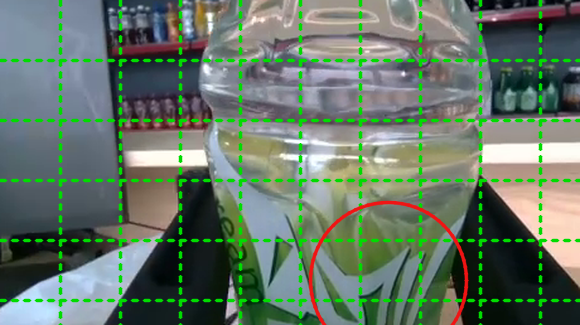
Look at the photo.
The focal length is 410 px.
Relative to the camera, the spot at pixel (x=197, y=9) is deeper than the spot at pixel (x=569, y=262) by 119 cm.
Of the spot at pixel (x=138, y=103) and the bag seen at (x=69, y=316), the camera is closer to the bag seen at (x=69, y=316).
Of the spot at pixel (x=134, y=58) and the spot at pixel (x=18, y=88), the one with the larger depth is the spot at pixel (x=134, y=58).
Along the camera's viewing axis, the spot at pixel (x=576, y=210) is 44 cm out.
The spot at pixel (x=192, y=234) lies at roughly 9 cm from the camera.
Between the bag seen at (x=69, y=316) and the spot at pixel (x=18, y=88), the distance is 33 cm.
